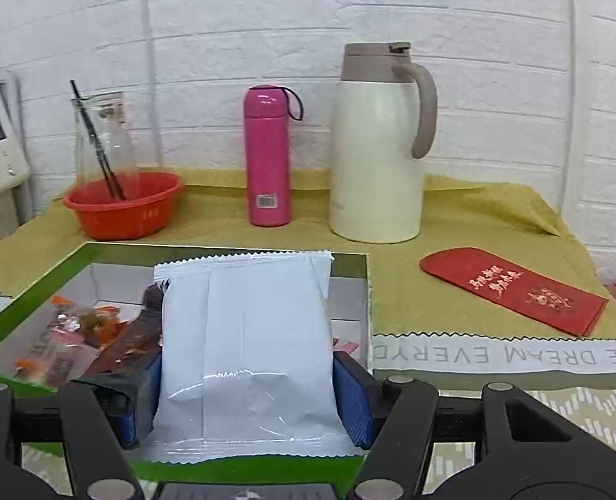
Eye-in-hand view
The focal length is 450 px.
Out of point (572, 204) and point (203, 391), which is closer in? point (203, 391)
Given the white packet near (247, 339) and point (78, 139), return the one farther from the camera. point (78, 139)
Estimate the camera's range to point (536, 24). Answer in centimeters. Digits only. 56.7
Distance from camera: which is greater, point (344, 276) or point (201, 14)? point (201, 14)
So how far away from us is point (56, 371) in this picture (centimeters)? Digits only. 28.4
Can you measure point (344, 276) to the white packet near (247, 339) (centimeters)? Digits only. 27.0
